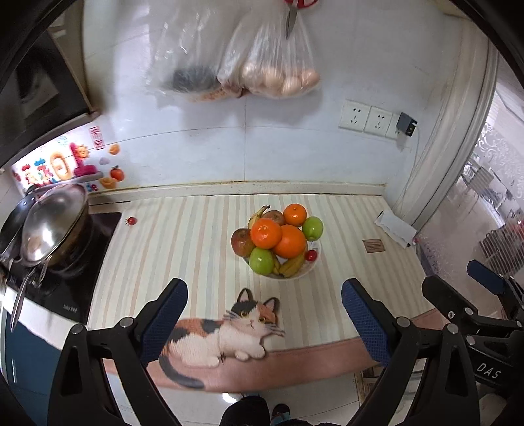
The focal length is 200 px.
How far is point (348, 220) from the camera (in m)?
0.614
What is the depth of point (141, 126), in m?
0.439
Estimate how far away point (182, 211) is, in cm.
59.6
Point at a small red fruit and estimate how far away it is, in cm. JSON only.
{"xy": [311, 255], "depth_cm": 47.2}
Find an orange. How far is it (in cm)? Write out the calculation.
Location: (293, 244)
Edges: (286, 258), (296, 227)
Size in the image = √((296 - 286)² + (258 - 227)²) = 33 px
Physical size ≈ 7.4 cm
Depth = focal length × physical size / size in the image = 200 × 7.4 / 33 = 44.8 cm
